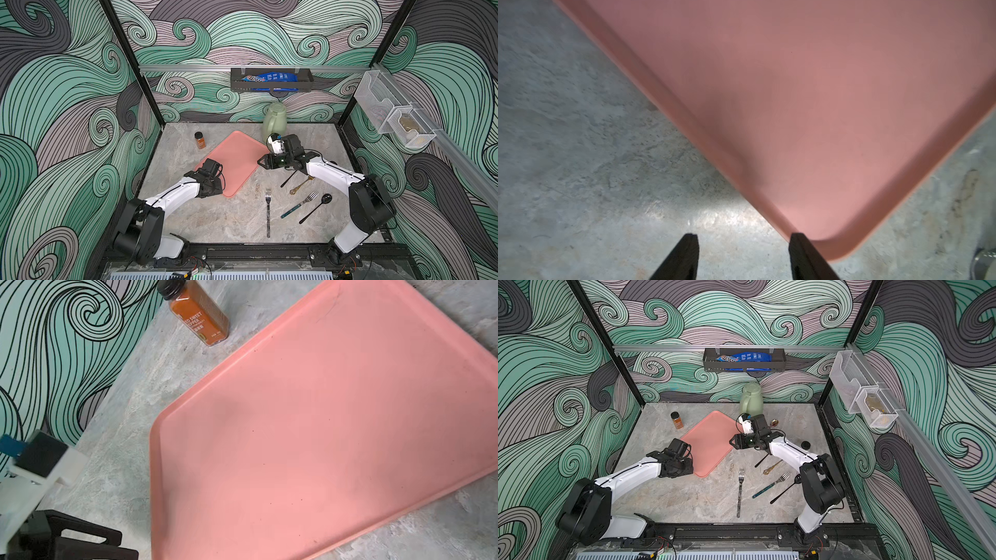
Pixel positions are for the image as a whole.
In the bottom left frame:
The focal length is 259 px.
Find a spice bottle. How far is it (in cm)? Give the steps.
Pixel: (196, 308)
Endpoints: (179, 319), (207, 295)
Span in the image = √((207 - 179)² + (319 - 295)²) = 37 px
Actual span ≈ 5.2 cm
Distance from the camera = focal length × actual span / span in the image = 259 × 5.2 / 37 = 36.4 cm
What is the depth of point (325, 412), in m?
0.265
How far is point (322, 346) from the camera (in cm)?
29.5
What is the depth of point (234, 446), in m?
0.313
